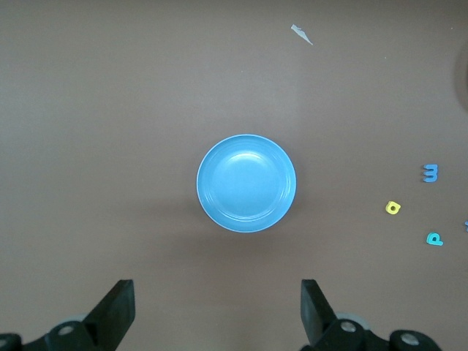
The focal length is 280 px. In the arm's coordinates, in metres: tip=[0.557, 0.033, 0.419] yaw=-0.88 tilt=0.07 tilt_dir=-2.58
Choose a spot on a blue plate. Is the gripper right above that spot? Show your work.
Blue plate: at (246, 177)
Going straight down, the gripper lands at: (233, 177)
Gap right in the image: about 0.026 m
Gap up in the image: about 0.000 m
Image right, in the arm's axes = (cos(yaw), sin(yaw)) = (cos(-0.88), sin(-0.88)) = (0.637, -0.771)
Image up, in the arm's axes = (-sin(yaw), cos(yaw)) = (0.771, 0.637)
Move = gap right * image right + gap up * image up = 0.026 * (0.637, -0.771) + 0.000 * (0.771, 0.637) = (0.017, -0.020) m
Goal = tip + move = (0.557, 0.033) + (0.017, -0.020) = (0.574, 0.013) m
Distance to move = sqrt(0.017^2 + (-0.020)^2) = 0.026 m
Lined up (within 0.02 m)? 0.026 >= 0.02, so no
